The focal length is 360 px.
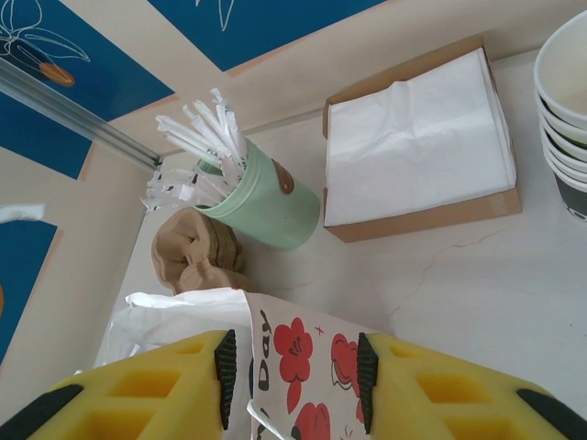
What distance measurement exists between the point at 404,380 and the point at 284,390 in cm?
14.4

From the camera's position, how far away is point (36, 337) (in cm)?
69.4

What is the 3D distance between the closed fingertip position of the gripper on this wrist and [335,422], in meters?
0.174

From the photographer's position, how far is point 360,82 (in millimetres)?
535

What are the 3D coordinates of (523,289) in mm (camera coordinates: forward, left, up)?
(345, -223, -67)

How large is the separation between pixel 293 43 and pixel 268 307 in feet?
1.385

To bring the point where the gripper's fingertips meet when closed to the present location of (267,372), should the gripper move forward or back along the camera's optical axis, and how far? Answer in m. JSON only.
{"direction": "forward", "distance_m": 0.092}

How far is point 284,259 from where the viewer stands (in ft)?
1.731

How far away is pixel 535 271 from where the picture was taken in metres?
0.344

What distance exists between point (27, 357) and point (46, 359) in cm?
3.5

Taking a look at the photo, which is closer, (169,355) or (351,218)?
(169,355)

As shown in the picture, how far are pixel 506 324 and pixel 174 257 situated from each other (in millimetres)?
428

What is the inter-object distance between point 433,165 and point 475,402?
1.221ft

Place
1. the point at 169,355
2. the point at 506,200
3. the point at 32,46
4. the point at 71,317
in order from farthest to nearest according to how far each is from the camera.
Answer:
the point at 71,317 → the point at 32,46 → the point at 506,200 → the point at 169,355

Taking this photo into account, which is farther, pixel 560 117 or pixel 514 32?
pixel 514 32

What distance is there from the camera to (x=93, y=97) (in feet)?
2.350

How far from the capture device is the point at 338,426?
0.237 meters

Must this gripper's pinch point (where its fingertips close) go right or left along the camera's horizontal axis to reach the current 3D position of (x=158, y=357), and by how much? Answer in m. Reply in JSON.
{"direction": "left", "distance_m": 0.029}

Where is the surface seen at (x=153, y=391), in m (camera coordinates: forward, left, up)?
(0.074, 0.029, -0.035)

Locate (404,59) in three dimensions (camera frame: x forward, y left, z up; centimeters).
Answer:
(49.4, -15.5, 22.2)

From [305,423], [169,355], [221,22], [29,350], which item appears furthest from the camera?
[29,350]

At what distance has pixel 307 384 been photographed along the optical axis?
0.216 metres

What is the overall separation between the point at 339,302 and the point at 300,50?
1.167ft

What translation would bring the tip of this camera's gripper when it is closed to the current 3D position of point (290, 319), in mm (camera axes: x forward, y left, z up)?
(126, 2, -27)

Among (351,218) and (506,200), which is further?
(351,218)

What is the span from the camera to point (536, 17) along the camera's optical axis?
16.12 inches

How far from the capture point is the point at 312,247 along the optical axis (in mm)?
508
